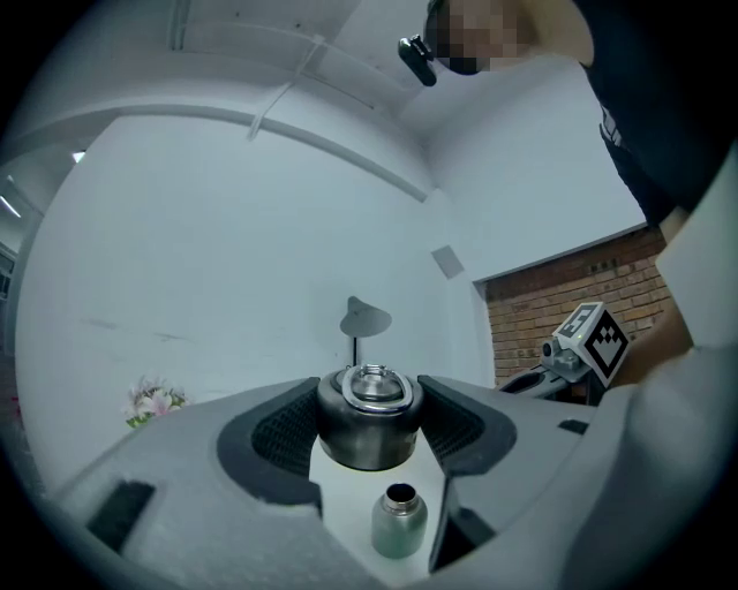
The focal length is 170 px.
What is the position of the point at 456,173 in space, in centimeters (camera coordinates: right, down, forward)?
(75.4, -104.0, 123.2)

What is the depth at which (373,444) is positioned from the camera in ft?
0.258

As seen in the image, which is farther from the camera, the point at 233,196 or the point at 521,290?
the point at 521,290

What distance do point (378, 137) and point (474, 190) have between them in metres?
0.877

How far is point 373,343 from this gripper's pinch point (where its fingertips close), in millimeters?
638

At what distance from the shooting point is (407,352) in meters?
0.821

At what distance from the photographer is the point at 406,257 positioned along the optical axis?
997mm

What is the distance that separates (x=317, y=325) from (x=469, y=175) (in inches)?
60.44

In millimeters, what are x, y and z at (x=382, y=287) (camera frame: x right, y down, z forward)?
(65, -29, 836)

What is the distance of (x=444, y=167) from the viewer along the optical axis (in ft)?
4.401

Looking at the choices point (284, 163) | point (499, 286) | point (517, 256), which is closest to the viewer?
point (284, 163)

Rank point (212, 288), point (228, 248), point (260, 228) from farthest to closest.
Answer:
1. point (260, 228)
2. point (228, 248)
3. point (212, 288)

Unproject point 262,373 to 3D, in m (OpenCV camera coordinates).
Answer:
(-0.338, 0.256, 0.472)

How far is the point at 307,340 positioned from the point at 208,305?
34.8 centimetres

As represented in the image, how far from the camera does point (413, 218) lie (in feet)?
3.804

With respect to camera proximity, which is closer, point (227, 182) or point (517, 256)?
point (227, 182)

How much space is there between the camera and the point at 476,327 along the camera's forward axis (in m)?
0.967

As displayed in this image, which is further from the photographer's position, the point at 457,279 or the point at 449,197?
the point at 449,197

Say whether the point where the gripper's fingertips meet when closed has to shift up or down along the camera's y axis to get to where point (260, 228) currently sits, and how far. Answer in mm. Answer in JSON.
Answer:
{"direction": "up", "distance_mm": 300}

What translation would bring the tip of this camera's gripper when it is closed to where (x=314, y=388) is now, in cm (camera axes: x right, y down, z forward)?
(-4.1, 0.5, -1.5)

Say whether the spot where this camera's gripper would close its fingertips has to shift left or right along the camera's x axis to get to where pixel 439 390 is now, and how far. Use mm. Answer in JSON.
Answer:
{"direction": "right", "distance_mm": 33}

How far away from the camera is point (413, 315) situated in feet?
2.974

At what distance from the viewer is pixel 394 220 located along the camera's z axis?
1033mm

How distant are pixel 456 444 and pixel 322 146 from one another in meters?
1.293

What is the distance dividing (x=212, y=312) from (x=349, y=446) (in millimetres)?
589

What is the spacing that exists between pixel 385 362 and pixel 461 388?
703 mm

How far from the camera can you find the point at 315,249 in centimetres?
68.7
